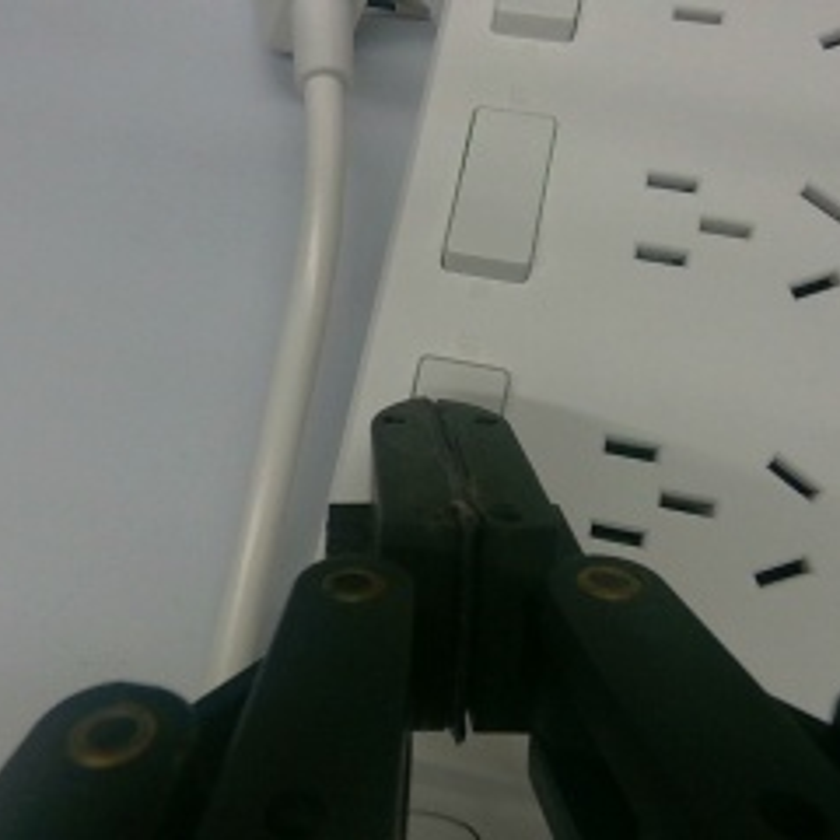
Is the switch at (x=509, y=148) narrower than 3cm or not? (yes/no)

Yes

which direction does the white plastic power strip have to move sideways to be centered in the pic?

Left

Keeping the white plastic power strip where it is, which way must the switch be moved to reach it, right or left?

Right

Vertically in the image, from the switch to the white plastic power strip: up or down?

Down

